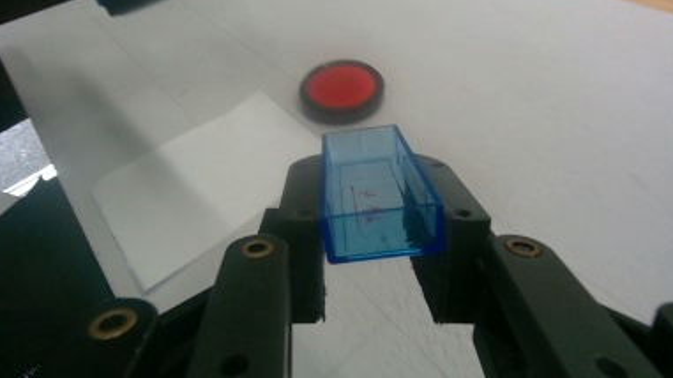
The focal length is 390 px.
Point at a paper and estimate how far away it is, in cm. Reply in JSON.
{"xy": [193, 189], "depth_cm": 27.0}
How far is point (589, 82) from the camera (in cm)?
30.3
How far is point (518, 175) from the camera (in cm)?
25.2
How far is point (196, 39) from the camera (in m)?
0.40
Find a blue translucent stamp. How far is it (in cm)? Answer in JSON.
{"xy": [382, 205], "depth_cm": 8.0}
